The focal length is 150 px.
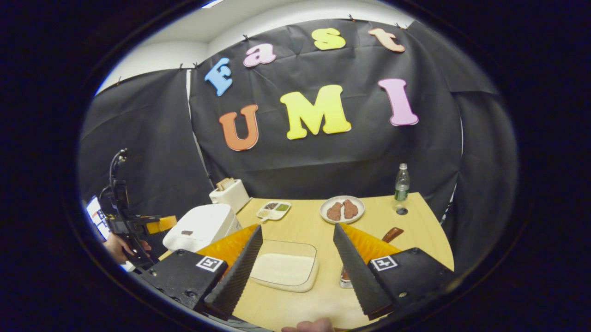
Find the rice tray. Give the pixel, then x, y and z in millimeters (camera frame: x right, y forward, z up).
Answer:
(285,269), at (-34, 346, -345)

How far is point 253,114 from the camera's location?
0.839 m

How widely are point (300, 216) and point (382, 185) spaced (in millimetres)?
501

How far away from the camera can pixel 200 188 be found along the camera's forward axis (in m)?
0.914

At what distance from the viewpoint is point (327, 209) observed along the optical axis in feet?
2.168

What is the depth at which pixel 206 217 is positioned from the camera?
0.439 meters

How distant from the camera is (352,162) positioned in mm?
759

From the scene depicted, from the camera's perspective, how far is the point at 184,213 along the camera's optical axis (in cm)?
91.3

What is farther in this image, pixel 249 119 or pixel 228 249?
pixel 249 119

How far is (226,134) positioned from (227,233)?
2.461 ft

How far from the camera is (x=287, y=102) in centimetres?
78.1

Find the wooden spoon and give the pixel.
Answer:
(392, 234)

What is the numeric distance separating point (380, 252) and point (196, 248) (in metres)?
0.424

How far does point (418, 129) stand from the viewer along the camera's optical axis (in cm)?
58.6

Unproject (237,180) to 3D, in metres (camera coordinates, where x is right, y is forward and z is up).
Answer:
(-0.358, 0.845, -0.083)

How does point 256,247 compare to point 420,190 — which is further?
point 420,190

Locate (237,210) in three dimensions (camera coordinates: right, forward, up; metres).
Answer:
(-0.342, 0.779, -0.270)

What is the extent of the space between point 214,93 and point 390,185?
4.402 ft

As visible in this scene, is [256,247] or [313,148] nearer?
[256,247]
